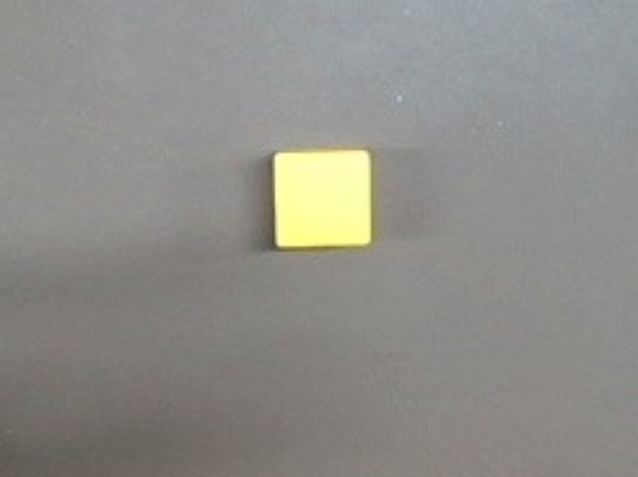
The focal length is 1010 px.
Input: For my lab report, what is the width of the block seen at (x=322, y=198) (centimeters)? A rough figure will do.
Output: 5 cm.
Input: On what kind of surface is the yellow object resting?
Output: A plain, greyish-brown surface
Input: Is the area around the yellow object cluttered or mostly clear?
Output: The area around the yellow object is mostly clear.
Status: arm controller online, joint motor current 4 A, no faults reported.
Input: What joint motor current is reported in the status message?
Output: 4 A
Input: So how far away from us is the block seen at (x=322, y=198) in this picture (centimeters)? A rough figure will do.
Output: 54 cm.
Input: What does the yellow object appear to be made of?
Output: Possibly plastic or painted wood
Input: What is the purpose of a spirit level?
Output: A spirit level is used to check whether a surface is exactly horizontal or vertical.
